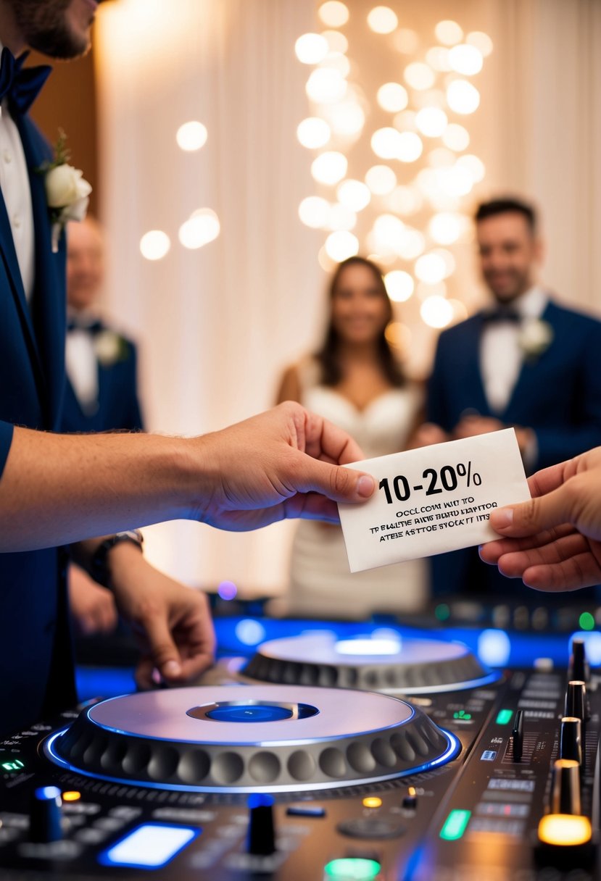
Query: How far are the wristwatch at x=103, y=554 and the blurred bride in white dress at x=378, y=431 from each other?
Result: Roughly 1.84 m
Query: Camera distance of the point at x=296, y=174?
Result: Roughly 4.17 m
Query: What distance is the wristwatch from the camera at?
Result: Roughly 1.25 m
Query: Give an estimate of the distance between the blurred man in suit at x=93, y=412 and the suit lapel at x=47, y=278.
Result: Roughly 1.79 m
